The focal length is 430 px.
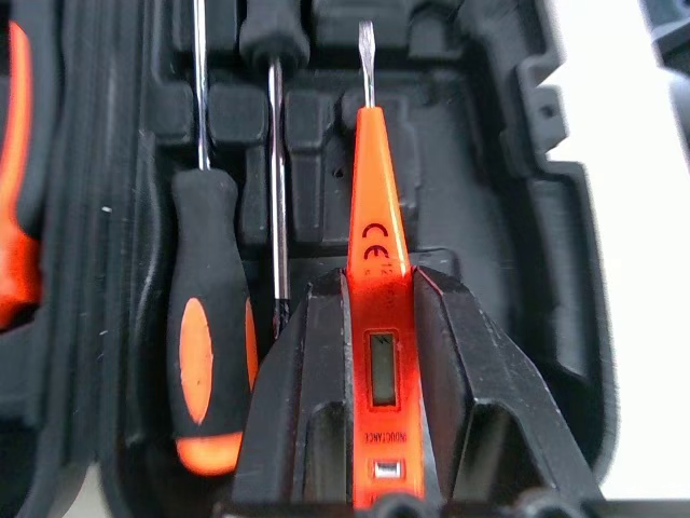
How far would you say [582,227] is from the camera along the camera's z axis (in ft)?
0.431

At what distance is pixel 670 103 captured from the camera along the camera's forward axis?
7.22 inches

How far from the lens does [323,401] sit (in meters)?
0.058

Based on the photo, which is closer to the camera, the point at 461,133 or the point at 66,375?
the point at 66,375

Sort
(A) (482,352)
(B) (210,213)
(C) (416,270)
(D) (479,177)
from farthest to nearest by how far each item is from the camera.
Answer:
(D) (479,177) > (B) (210,213) > (C) (416,270) > (A) (482,352)

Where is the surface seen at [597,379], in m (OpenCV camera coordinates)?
(0.072, 0.034, 0.120)

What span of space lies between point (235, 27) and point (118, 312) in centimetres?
10.0

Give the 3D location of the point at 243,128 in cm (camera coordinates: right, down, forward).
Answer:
(-3.1, -4.0, 12.8)

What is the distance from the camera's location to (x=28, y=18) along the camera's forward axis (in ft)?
0.406

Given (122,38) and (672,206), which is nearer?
(122,38)

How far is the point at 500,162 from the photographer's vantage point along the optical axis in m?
0.148

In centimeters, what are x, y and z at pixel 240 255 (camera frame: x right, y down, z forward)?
(-3.1, -0.2, 12.5)

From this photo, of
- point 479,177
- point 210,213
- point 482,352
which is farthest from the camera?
point 479,177

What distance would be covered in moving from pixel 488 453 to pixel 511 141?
0.111 metres

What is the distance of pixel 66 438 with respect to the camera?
0.323 feet

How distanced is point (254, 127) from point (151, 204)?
3.8cm

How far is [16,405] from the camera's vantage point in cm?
10.2

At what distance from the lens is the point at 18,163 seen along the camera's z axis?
113 mm

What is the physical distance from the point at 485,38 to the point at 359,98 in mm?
55

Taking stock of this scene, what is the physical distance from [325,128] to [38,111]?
80 mm

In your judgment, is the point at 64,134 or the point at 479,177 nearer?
the point at 64,134

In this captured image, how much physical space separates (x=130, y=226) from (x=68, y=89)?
44 millimetres

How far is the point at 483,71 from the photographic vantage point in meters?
0.152
